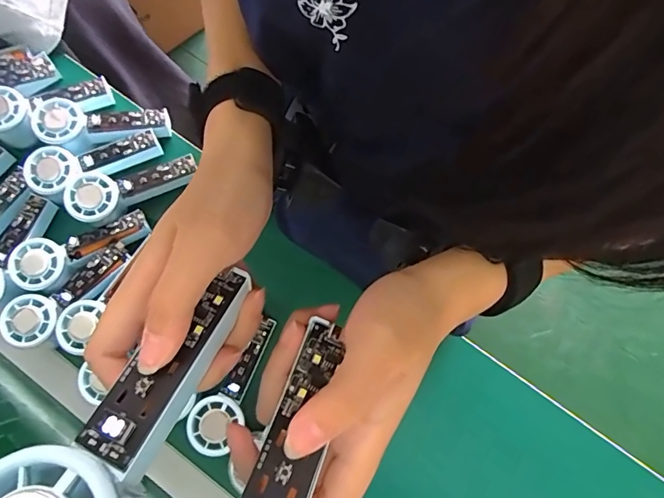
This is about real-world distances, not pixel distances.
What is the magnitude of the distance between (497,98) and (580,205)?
0.051 meters

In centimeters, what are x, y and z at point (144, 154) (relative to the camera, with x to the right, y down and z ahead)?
(-22.7, -11.4, 55.3)

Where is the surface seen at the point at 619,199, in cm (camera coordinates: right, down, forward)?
(9.8, -1.7, 16.7)

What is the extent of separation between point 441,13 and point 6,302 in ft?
1.698

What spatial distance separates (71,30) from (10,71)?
0.329 feet

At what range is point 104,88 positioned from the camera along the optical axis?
1.850 feet

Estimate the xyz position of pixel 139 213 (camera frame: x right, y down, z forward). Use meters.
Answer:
(-0.224, -0.041, 0.530)

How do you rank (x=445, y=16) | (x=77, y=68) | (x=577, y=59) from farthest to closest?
(x=77, y=68) > (x=445, y=16) > (x=577, y=59)

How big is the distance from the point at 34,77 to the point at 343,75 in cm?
50.6

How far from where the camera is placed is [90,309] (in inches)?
19.37

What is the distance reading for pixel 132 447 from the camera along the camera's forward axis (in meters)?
0.177

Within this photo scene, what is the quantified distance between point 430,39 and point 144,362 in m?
0.175

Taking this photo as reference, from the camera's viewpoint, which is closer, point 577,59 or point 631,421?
point 577,59

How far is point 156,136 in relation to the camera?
0.566 meters

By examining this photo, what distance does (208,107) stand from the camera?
25.1 cm

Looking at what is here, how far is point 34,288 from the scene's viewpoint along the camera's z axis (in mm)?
492

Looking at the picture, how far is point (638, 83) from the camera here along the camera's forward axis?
15.2 cm

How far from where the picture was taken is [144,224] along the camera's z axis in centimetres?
53.2

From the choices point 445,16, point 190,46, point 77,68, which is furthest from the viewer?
point 190,46

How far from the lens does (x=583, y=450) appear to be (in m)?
0.611

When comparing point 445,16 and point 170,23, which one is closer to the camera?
point 445,16

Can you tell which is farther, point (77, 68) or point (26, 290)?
point (77, 68)

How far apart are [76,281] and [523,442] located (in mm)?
599
